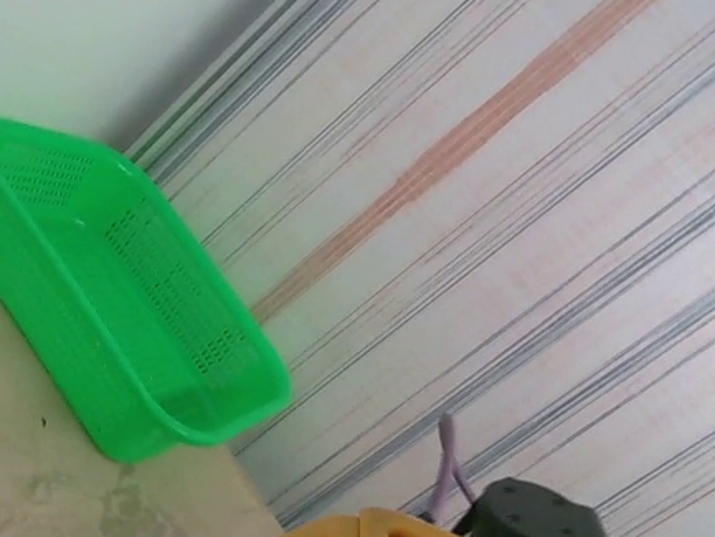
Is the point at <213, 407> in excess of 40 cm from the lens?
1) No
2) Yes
2
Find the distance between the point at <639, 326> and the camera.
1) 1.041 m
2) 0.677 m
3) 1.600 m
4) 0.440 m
2
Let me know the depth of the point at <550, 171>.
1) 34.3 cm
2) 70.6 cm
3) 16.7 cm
2
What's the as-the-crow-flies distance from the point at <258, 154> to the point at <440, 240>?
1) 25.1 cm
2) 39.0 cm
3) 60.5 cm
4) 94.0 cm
1
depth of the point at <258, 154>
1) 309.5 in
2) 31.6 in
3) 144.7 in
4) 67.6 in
2
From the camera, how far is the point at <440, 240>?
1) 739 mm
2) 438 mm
1
